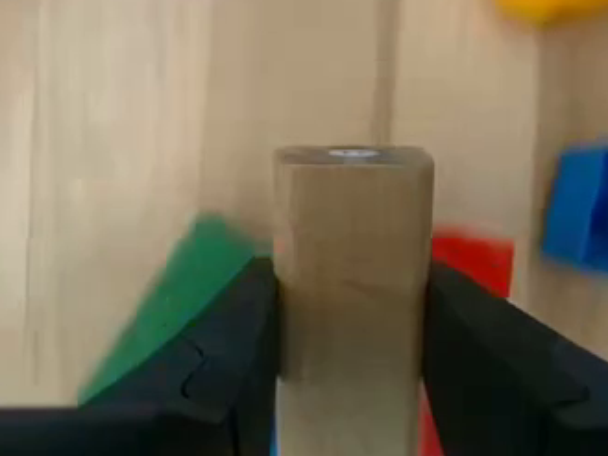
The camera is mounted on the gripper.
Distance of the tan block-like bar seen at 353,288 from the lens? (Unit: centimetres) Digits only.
9.5
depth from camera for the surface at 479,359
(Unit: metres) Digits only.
0.077
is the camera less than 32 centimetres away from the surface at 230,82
Yes
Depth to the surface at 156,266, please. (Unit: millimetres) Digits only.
165
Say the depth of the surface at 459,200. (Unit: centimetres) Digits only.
17.3
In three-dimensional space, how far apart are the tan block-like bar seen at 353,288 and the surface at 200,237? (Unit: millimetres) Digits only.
70
